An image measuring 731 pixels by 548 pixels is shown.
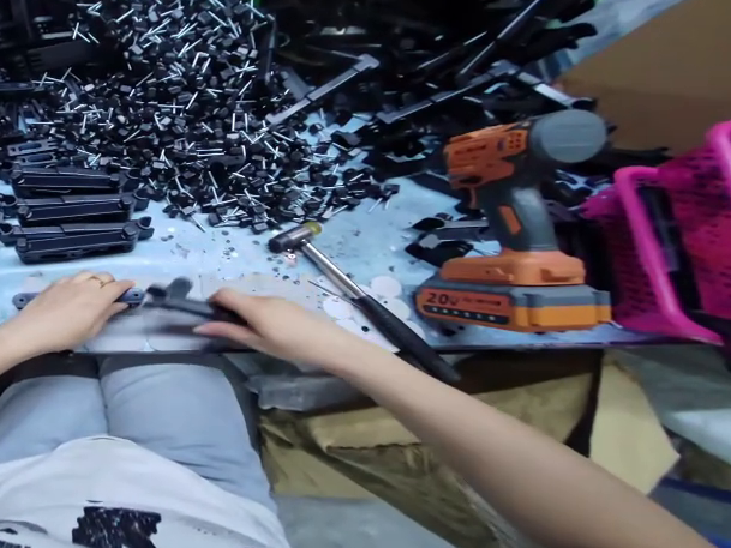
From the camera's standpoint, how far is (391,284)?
55.9 cm

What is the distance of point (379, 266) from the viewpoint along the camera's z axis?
56.5cm

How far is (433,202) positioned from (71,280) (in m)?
0.494

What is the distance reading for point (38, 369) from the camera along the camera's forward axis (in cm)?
36.0

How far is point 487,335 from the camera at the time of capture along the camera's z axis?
600mm

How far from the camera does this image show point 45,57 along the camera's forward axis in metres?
0.369

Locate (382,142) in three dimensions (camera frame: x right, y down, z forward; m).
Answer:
(0.025, -0.220, 0.590)

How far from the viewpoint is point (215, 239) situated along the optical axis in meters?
0.457

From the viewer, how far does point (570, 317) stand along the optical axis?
0.490 m

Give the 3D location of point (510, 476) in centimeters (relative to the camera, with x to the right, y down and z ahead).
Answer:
(7.7, 17.3, 36.5)

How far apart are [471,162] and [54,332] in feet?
1.454

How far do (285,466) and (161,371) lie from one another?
0.733 meters

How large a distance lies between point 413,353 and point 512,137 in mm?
277

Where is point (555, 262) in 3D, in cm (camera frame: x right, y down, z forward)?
(13.7, -1.6, 48.8)

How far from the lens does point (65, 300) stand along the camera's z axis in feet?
0.881

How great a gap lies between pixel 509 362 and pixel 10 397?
731mm

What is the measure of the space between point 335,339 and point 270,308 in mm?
55

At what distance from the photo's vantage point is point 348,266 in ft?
1.767
